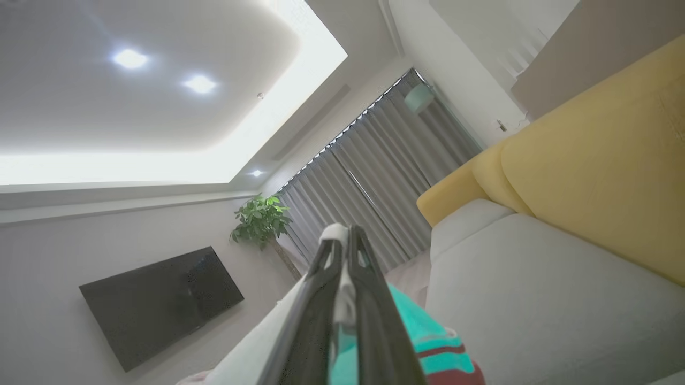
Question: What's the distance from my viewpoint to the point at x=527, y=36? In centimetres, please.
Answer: 137.6 cm

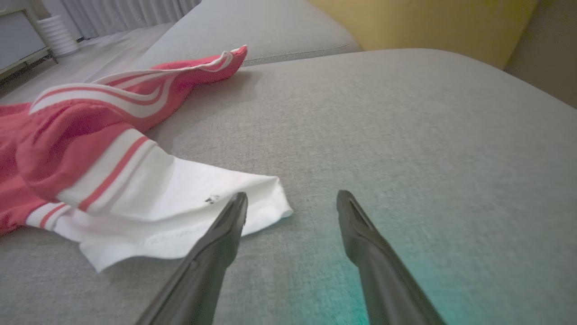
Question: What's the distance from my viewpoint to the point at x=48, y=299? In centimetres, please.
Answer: 10.6 cm

